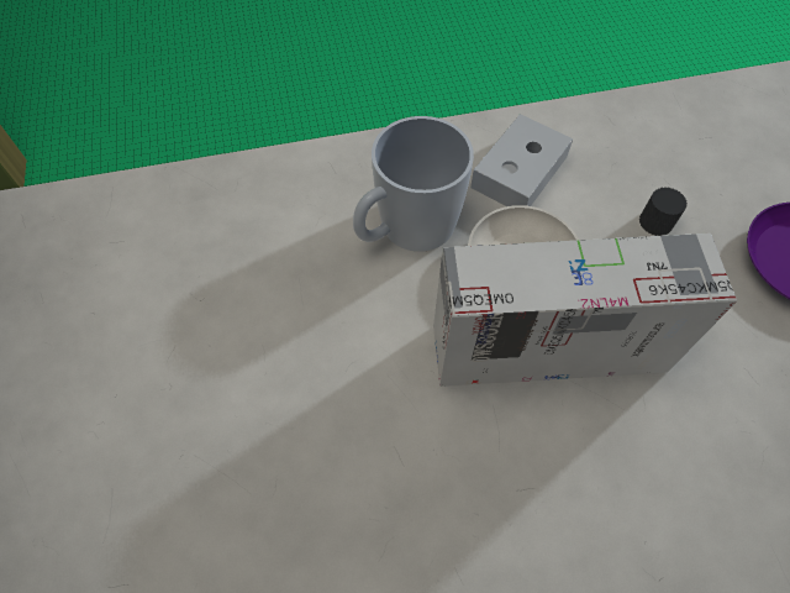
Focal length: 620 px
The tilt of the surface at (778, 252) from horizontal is 0 deg.
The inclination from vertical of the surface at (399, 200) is 2 deg.
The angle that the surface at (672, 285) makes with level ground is 0 deg.
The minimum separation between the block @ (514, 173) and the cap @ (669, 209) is 85mm.
